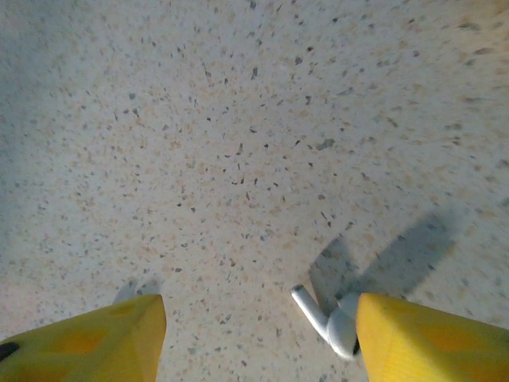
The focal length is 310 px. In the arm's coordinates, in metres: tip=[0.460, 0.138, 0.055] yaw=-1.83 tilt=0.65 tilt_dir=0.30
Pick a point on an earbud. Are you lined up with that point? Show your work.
Earbud: at (340, 333)
Going straight down, the gripper lands at: (294, 284)
Offset right in the image ~ 0.019 m
Offset up in the image ~ -0.016 m
Image right, in the arm's axes = (cos(yaw), sin(yaw)) = (cos(-1.83), sin(-1.83)) = (-0.256, -0.967)
Image up, in the arm's axes = (-sin(yaw), cos(yaw)) = (0.967, -0.256)
Move = offset right * image right + offset up * image up = 0.019 * (-0.256, -0.967) + (-0.016) * (0.967, -0.256) = (-0.020, -0.014) m
New position = tip + move = (0.460, 0.138) + (-0.020, -0.014) = (0.440, 0.124) m
Length of the move = sqrt((-0.020)**2 + (-0.014)**2) = 0.024 m
Lined up (within 0.02 m)? 0.024 >= 0.02, so no
